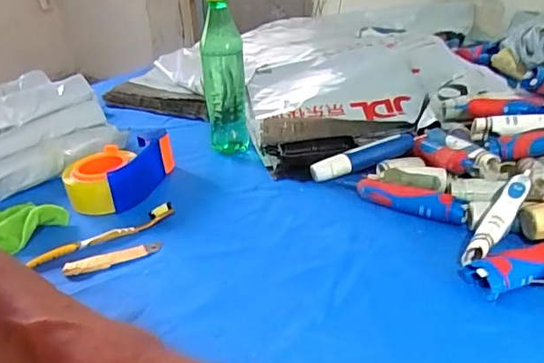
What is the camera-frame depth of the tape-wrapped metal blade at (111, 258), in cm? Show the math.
Opposite edges: (62, 273), (160, 246)
Actual size parallel to the image plane ~ 11.5 cm
Size in the image = sqrt((160 - 62)**2 + (273 - 246)**2) = 102 px
Focal length ~ 490 px
Depth = focal length * actual size / size in the image = 490 * 11.5 / 102 = 55.2 cm
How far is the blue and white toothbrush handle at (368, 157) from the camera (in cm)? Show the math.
Opposite edges: (310, 175), (414, 140)
Actual size parallel to the image plane ~ 14.7 cm
Size in the image = sqrt((414 - 310)**2 + (175 - 140)**2) = 110 px
Depth = focal length * actual size / size in the image = 490 * 14.7 / 110 = 65.5 cm
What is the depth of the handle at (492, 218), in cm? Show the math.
Opposite edges: (529, 170), (464, 266)
Actual size parallel to the image plane ~ 11.7 cm
Size in the image = sqrt((529 - 464)**2 + (266 - 170)**2) = 116 px
Depth = focal length * actual size / size in the image = 490 * 11.7 / 116 = 49.4 cm
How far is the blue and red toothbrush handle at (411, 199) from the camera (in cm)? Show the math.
Opposite edges: (356, 188), (466, 214)
Actual size parallel to the image plane ~ 13.3 cm
Size in the image = sqrt((466 - 356)**2 + (214 - 188)**2) = 113 px
Depth = focal length * actual size / size in the image = 490 * 13.3 / 113 = 57.7 cm
